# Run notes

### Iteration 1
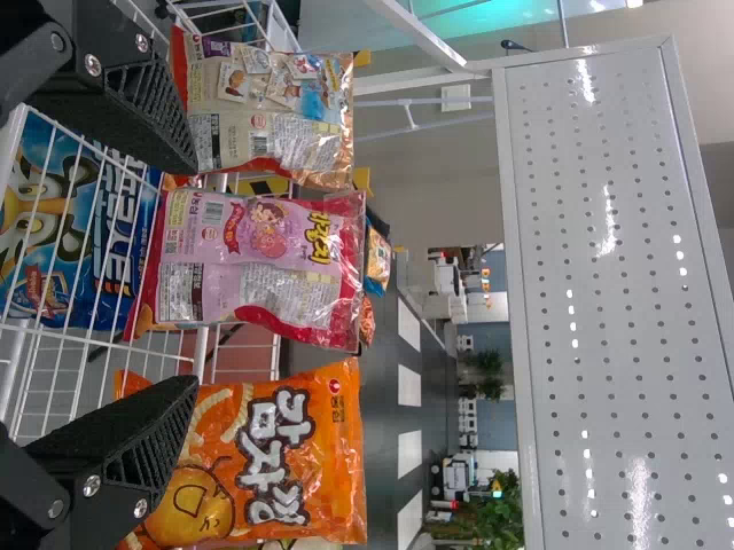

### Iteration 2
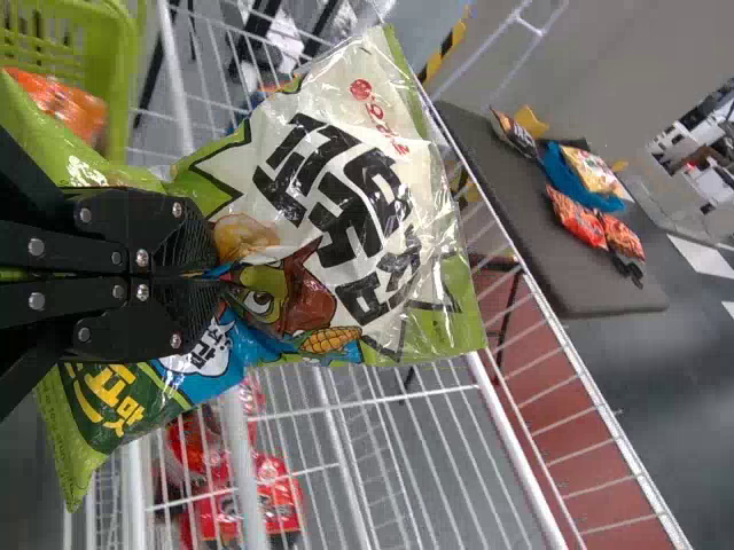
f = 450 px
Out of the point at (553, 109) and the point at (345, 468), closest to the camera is the point at (345, 468).
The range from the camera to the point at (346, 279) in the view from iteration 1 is 474 millimeters.
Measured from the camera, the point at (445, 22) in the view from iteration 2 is 2058 millimeters away.
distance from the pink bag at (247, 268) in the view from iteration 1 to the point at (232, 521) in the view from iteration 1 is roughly 223 millimeters
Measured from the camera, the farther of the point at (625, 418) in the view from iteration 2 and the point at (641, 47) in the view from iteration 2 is the point at (625, 418) in the view from iteration 2.
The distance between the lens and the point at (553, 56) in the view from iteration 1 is 502 millimeters.
